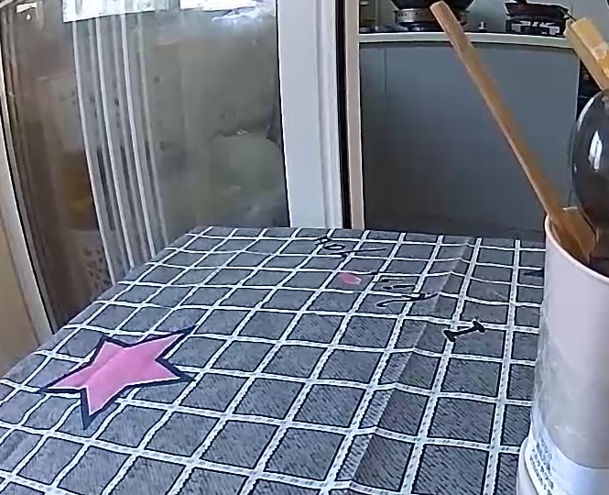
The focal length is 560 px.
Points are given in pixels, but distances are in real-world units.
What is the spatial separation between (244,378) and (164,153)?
0.514 m

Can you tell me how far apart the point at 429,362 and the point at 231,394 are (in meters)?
0.128

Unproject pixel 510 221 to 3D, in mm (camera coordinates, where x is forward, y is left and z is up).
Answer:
(1957, -732, 111)

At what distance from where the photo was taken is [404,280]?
0.469m

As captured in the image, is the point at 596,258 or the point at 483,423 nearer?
the point at 596,258

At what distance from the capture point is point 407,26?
210.2 cm

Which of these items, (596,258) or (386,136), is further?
(386,136)

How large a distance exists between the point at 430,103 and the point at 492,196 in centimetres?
40.7

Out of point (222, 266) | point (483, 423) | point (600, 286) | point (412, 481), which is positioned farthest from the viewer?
point (222, 266)

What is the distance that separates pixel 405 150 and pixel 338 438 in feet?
6.144

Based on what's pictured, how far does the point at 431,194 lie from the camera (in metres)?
2.079

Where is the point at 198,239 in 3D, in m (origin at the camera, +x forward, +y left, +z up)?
(0.642, 0.121, 0.013)

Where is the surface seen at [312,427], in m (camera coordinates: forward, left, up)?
(0.300, -0.003, -0.098)

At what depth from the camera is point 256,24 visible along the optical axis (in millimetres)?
629

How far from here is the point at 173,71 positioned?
2.420 ft

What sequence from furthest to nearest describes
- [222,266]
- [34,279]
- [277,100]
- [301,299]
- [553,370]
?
1. [34,279]
2. [277,100]
3. [222,266]
4. [301,299]
5. [553,370]

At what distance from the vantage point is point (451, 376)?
0.330 metres

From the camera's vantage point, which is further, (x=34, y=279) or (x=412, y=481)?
(x=34, y=279)

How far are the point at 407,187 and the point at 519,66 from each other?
2.040 ft

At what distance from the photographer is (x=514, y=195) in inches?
75.57

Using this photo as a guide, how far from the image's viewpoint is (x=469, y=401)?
0.999 ft

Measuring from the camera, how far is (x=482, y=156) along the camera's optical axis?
1.930 metres

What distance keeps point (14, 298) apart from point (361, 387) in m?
0.955
